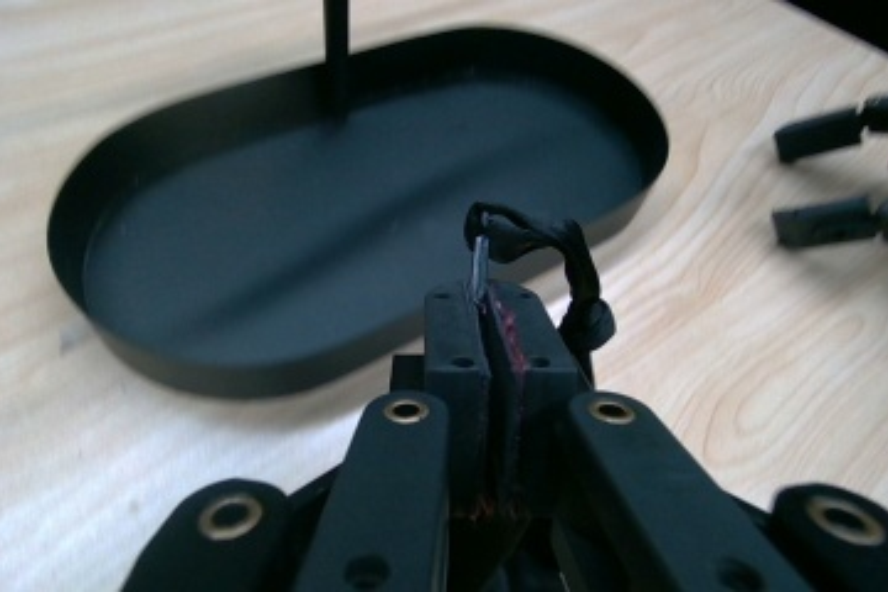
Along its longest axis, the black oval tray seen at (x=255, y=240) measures 29.6 cm.
